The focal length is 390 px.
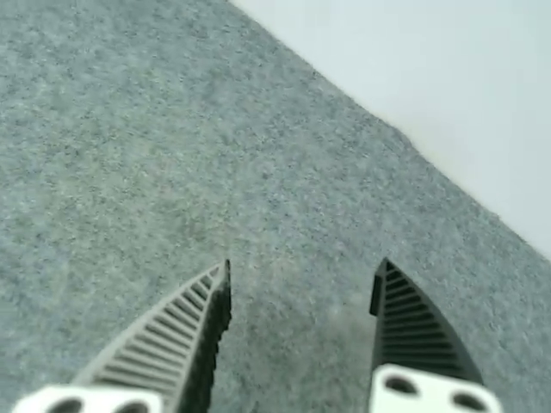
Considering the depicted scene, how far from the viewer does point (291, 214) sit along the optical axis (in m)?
0.252

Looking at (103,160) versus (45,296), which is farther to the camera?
(103,160)

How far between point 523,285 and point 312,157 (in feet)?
0.634

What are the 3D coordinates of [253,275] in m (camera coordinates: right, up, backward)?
(-0.012, -0.039, -0.222)

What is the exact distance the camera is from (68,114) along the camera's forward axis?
0.227 m

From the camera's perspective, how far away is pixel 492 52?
262 millimetres

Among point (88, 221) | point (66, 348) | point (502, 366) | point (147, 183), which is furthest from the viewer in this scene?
point (502, 366)

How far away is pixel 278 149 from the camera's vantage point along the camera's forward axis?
10.83 inches

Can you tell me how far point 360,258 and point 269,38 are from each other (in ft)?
0.665

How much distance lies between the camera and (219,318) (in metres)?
0.104

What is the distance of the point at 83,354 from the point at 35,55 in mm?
182

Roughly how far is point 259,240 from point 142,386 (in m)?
0.159

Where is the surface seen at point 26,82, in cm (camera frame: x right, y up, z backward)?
(-14.5, 7.3, -22.8)

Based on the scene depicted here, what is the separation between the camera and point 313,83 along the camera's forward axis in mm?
324

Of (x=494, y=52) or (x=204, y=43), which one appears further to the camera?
(x=204, y=43)

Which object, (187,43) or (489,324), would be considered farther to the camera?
(187,43)

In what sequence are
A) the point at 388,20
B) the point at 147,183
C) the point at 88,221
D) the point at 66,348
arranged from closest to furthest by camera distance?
the point at 66,348 < the point at 88,221 < the point at 147,183 < the point at 388,20

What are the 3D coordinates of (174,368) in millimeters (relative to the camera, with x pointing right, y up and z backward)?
(-21, -33, -81)

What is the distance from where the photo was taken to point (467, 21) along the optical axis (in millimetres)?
259

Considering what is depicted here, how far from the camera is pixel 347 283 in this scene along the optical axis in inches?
9.55

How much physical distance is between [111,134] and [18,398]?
0.142 m

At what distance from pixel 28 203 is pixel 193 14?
0.654 ft

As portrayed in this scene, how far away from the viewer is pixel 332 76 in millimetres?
333
